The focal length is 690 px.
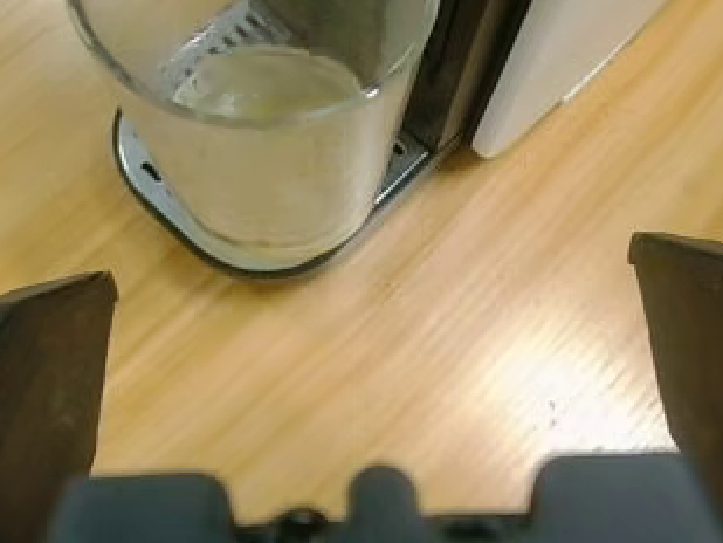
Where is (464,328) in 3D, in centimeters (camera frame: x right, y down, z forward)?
(3.4, 1.9, 23.1)

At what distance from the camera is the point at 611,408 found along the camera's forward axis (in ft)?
0.744

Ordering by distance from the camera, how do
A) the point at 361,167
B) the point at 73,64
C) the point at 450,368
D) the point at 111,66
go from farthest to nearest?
1. the point at 73,64
2. the point at 450,368
3. the point at 361,167
4. the point at 111,66

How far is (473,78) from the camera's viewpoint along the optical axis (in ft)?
0.639

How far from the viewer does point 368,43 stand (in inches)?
8.04

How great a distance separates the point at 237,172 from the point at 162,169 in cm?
3.0

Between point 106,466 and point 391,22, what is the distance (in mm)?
151

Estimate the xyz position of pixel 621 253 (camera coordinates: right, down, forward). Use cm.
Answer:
(9.2, -0.6, 24.6)

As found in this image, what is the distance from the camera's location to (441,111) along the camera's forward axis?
206 millimetres

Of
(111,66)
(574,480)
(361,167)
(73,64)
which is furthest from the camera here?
(73,64)

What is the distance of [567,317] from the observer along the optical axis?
0.775ft

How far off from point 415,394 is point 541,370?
44mm

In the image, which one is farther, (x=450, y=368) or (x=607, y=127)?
(x=607, y=127)

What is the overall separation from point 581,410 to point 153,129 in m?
0.159

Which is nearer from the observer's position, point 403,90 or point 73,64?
point 403,90

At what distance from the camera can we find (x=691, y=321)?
0.104m

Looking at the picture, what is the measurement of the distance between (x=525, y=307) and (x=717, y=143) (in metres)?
0.102

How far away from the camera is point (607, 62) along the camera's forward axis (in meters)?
0.270

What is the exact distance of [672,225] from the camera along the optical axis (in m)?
0.251

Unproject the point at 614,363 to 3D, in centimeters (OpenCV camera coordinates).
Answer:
(8.5, 3.1, 23.2)

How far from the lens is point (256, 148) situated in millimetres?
141

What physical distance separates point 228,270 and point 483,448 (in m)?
0.098
